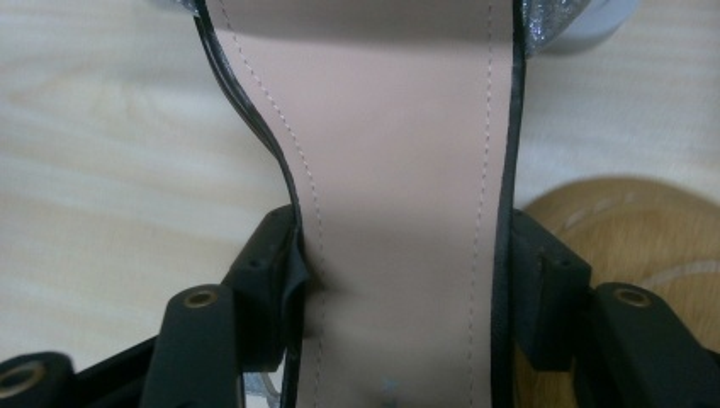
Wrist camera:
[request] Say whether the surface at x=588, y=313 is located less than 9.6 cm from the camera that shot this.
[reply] Yes
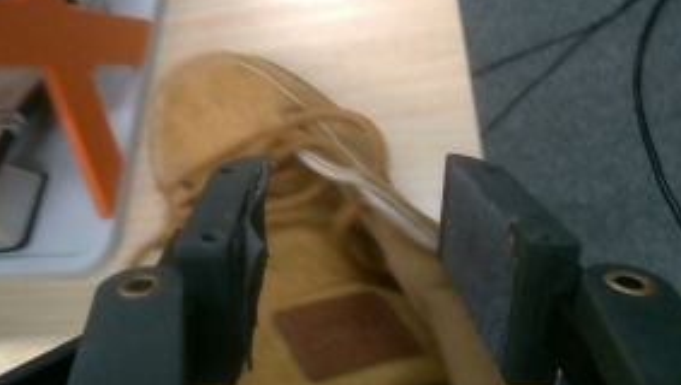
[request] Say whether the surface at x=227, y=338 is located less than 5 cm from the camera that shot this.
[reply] No
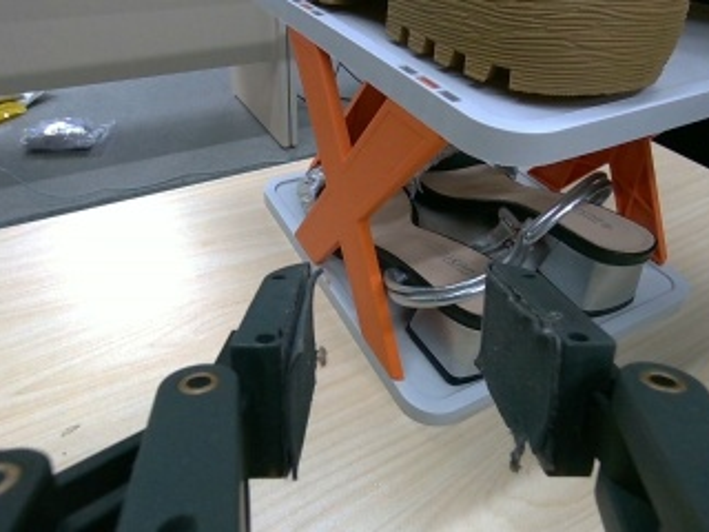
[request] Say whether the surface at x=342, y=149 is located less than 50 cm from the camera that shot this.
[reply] Yes
